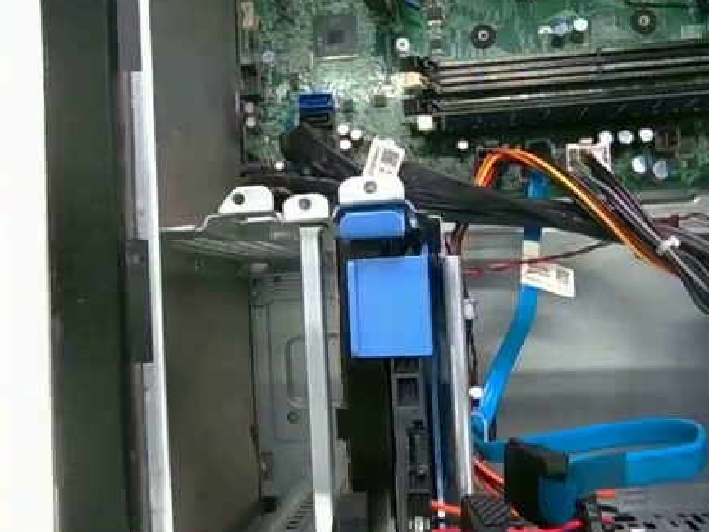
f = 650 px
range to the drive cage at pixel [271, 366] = 33.5cm
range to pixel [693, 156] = 29.9cm
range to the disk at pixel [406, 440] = 17.6cm
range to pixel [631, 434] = 19.7cm
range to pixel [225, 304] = 29.8cm
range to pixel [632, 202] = 25.1cm
